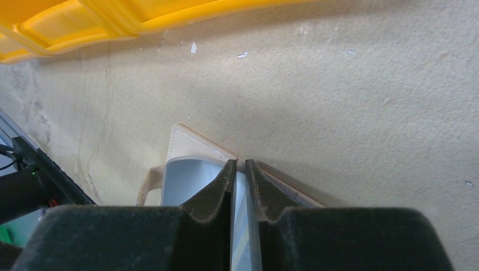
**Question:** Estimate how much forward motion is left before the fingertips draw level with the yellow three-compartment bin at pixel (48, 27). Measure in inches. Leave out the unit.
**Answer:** 3

